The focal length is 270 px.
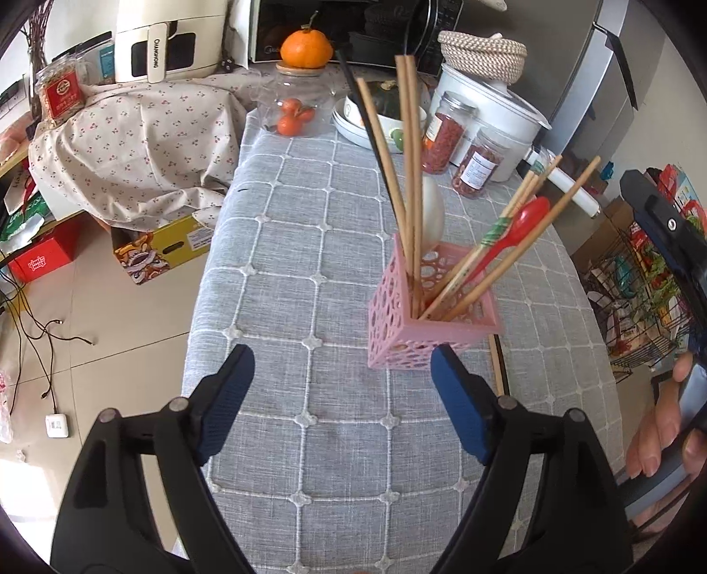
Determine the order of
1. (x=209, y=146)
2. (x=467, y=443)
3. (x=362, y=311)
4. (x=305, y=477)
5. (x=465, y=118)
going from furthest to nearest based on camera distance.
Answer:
1. (x=209, y=146)
2. (x=465, y=118)
3. (x=362, y=311)
4. (x=305, y=477)
5. (x=467, y=443)

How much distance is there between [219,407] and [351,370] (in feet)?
0.551

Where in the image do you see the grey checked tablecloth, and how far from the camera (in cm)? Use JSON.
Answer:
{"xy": [309, 247], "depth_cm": 29.6}

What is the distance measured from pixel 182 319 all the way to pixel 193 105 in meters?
0.447

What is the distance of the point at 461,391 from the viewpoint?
82 millimetres

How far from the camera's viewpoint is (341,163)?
1.301 feet

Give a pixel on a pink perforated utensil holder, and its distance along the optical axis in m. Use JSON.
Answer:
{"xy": [424, 322], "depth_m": 0.155}

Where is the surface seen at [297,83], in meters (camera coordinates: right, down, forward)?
(-0.071, -0.312, 0.352)

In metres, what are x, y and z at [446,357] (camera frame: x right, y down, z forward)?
(0.043, 0.033, 0.101)

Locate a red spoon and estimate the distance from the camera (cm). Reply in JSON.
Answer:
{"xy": [517, 225], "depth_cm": 16.8}

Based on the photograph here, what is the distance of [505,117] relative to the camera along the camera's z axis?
0.331m

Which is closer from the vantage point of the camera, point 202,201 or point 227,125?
point 227,125

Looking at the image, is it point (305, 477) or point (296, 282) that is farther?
point (296, 282)

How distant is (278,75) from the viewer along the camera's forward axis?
0.345 metres

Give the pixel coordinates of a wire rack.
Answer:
(636, 292)

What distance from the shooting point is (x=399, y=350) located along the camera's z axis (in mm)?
196

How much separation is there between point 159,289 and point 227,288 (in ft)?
1.468

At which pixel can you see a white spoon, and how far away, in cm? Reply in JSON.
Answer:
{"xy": [432, 212], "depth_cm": 16.9}

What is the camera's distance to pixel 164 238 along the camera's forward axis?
1.663 ft

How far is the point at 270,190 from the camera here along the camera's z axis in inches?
13.13

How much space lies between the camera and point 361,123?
1.295 ft

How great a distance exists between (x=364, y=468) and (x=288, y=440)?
6.6 cm
